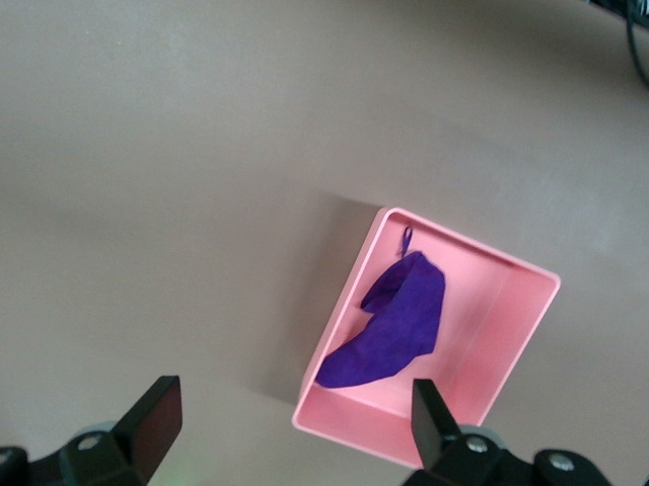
The photo places the surface at (x=141, y=105) at a depth of 0.52 m.
The 3D distance between the pink bin at (x=507, y=334) and the cloth at (x=402, y=324) comes to 0.14 m.
The surface at (x=283, y=197) and the surface at (x=141, y=105) are 0.23 m apart.
In this image, the depth of the cloth at (x=402, y=324) is roughly 0.56 m.
The distance between the lens and the pink bin at (x=507, y=334) is 0.54 m.
The distance from the camera to the surface at (x=573, y=280) is 0.59 m.
Depth-wise, the surface at (x=616, y=353) exceeds the surface at (x=160, y=120) by 0.09 m.
The distance from the camera to the surface at (x=237, y=92) is 0.52 m.
